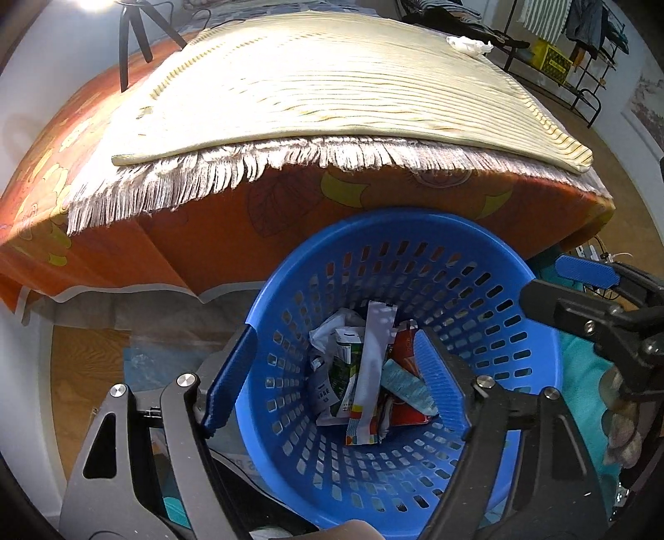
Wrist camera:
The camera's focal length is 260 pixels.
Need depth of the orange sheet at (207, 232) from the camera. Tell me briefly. Depth: 17.0 cm.
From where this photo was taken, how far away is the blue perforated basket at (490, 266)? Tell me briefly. Its depth is about 19.8 cm.
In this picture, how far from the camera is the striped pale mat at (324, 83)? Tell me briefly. The depth is 17.8 cm.
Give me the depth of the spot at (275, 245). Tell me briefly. About 20.6 cm from the camera.
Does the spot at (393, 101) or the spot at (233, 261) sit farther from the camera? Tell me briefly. The spot at (233, 261).
